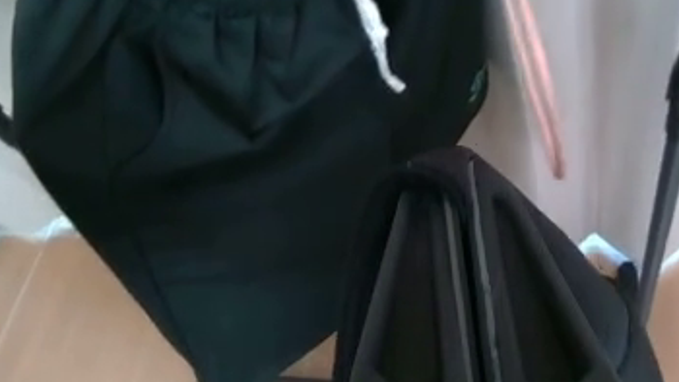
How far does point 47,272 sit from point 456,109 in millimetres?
1384

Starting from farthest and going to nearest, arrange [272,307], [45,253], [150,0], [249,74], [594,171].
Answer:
[45,253] > [594,171] > [272,307] > [249,74] > [150,0]

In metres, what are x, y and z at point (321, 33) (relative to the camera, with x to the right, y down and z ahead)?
(-0.012, -0.123, 0.507)

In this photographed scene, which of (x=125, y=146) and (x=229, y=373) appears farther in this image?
(x=229, y=373)

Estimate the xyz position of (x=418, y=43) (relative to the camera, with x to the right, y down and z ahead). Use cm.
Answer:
(7.9, -14.5, 62.4)

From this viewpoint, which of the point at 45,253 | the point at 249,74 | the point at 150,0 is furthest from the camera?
the point at 45,253

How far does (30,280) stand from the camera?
69.09 inches

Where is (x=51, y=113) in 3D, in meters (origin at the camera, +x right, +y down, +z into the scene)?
(-0.164, -0.044, 0.386)

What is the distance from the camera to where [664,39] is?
0.691 meters

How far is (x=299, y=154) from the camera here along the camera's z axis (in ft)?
1.736

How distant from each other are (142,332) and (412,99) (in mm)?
1130

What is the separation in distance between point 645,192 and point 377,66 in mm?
614

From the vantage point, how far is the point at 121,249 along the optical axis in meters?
0.472

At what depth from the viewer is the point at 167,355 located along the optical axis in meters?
1.493

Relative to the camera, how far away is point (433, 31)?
25.20 inches

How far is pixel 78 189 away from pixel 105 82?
0.224 ft

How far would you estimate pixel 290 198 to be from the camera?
540 mm

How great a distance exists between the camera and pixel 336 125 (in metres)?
0.561

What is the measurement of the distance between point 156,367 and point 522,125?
103.1 centimetres

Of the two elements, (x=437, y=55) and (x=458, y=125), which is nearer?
(x=437, y=55)

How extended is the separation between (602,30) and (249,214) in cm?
54.4

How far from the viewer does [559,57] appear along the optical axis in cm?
80.1

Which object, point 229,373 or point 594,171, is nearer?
point 229,373
